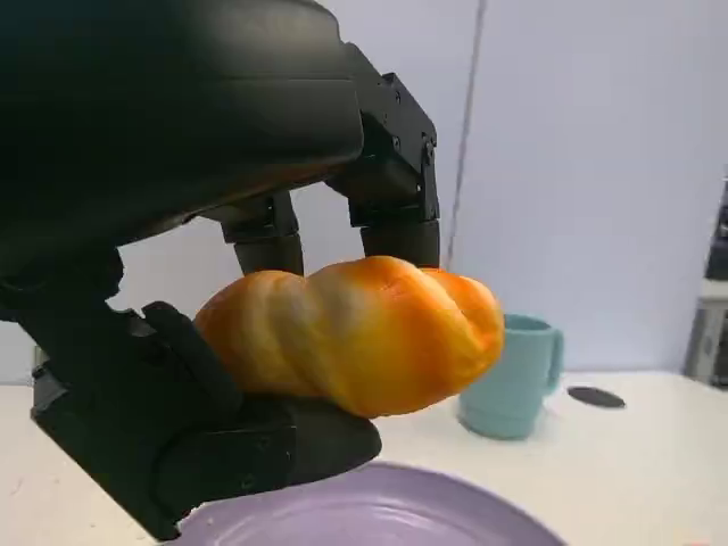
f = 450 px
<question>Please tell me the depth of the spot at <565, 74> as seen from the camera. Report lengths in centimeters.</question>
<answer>44 centimeters</answer>
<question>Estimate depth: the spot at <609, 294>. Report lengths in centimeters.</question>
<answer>50 centimeters</answer>
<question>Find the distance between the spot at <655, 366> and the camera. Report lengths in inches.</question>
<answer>21 inches</answer>
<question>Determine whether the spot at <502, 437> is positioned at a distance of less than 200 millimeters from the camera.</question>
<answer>no</answer>
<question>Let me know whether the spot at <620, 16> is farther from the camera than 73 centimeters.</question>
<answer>no</answer>
